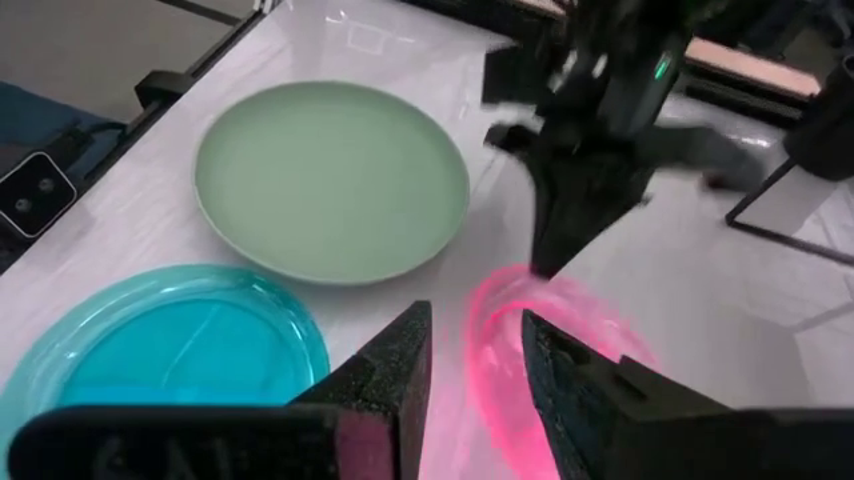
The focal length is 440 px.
1. If this photo were flipped horizontally, which side would the translucent cyan plate seen at (194,335) be on, right or left?
Options: left | right
right
2. After turning this image 90 degrees to the left, is the translucent cyan plate seen at (194,335) in the top or bottom half?
Options: top | bottom
bottom
